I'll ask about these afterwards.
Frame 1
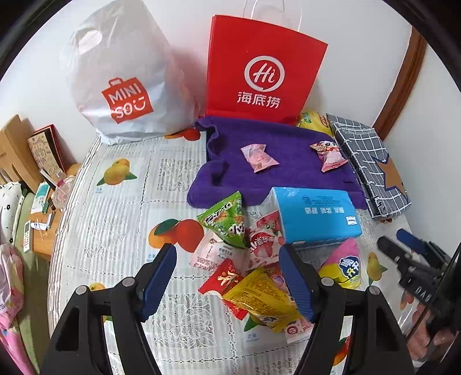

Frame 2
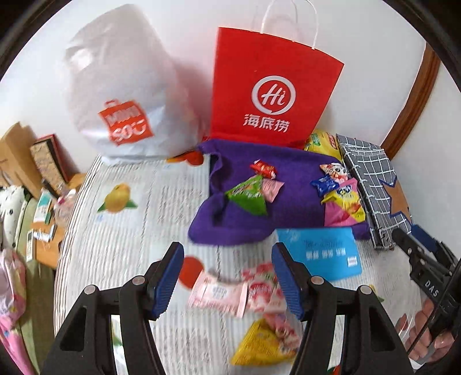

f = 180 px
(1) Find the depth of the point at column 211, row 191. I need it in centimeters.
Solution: 28.9 centimeters
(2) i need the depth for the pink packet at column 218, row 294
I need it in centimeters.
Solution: 21.2 centimeters
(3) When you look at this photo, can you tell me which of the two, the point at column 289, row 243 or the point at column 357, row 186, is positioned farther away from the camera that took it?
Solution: the point at column 357, row 186
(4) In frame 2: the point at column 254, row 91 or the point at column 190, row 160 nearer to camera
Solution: the point at column 254, row 91
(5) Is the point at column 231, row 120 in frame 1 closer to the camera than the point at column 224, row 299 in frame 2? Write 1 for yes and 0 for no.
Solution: 0
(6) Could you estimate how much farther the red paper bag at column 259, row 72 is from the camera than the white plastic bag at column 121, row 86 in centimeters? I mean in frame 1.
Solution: 5.9 centimeters
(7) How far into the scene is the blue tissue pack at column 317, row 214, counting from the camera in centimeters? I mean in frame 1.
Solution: 22.6 centimeters
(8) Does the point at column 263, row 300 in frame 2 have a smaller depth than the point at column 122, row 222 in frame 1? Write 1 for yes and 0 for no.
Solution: 1
